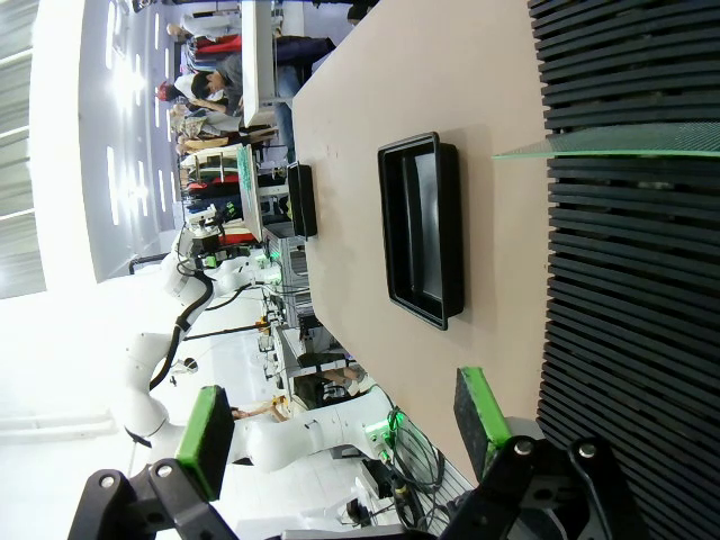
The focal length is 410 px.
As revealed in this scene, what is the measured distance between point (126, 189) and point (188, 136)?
4.006 ft

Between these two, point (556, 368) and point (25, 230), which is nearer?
point (556, 368)

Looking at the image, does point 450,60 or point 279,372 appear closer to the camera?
point 450,60

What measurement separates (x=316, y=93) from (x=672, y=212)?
75.3 centimetres

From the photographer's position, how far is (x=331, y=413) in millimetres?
1012

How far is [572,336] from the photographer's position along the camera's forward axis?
9.48 inches

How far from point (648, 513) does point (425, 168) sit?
382mm

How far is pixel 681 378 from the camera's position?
0.162 m

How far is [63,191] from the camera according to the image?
3205 millimetres

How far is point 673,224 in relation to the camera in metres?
0.158

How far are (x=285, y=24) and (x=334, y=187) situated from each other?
141.25 inches

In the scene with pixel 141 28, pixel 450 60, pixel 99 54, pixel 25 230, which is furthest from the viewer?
pixel 141 28

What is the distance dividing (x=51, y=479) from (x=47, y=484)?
0.239 ft

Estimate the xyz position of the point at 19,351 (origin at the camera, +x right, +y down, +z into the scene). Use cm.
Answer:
(-369.4, 77.3, 323.4)

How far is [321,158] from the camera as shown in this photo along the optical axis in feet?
2.667

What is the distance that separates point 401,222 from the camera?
1.592 ft

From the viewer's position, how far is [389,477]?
1.031 m

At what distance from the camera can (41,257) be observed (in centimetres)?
324.4

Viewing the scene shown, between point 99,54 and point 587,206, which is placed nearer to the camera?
point 587,206

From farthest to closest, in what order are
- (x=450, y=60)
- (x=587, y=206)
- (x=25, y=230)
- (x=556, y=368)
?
(x=25, y=230), (x=450, y=60), (x=556, y=368), (x=587, y=206)

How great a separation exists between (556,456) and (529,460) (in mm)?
10

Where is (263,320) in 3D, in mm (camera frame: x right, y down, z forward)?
(-718, 295, 2934)

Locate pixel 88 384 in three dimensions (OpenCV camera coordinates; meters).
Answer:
(-2.948, 1.125, 3.605)
